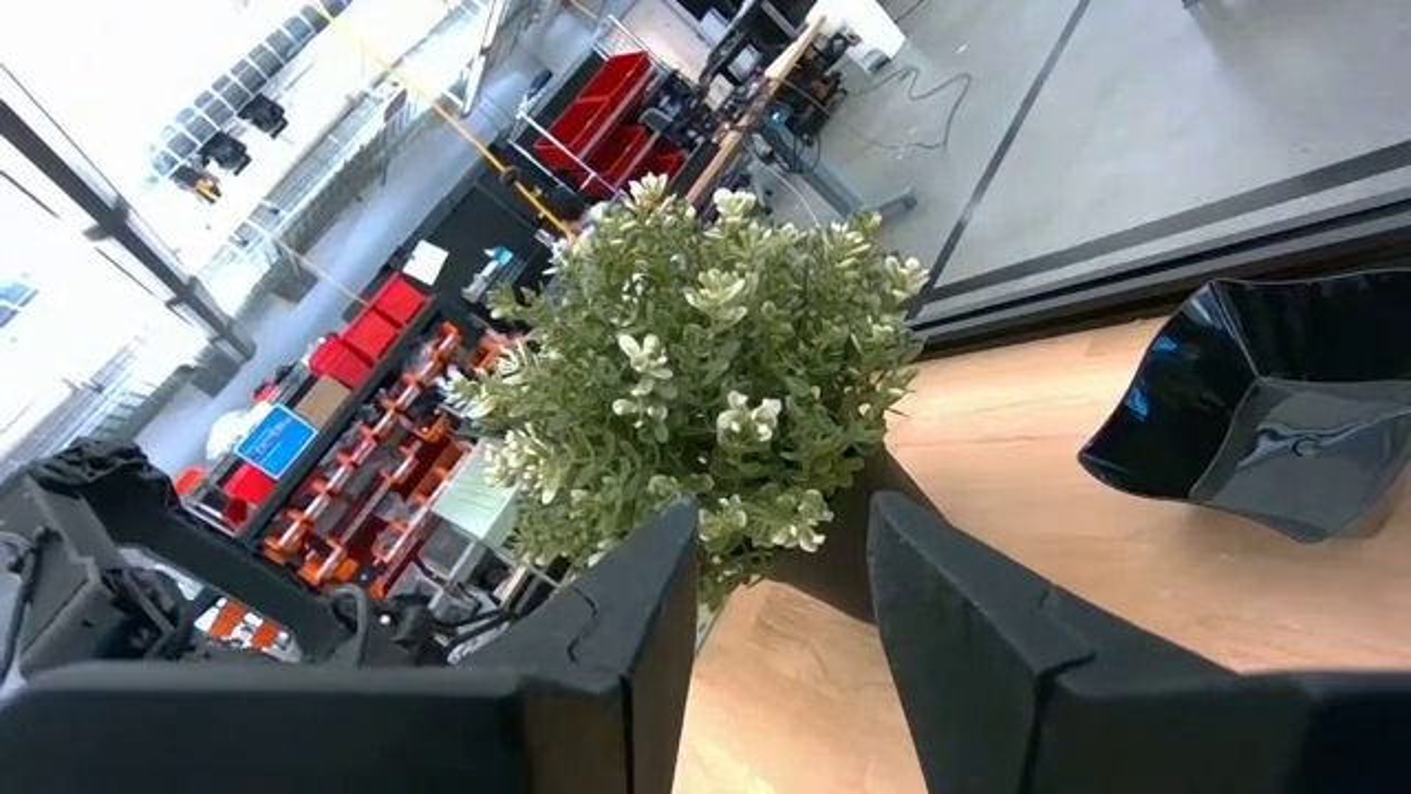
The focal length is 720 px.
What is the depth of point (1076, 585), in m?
0.269
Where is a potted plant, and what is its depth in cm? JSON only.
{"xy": [702, 378], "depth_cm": 24.9}
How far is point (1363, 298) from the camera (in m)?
0.226
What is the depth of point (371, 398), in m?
2.126
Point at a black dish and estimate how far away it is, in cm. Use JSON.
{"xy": [1257, 428], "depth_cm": 25.0}
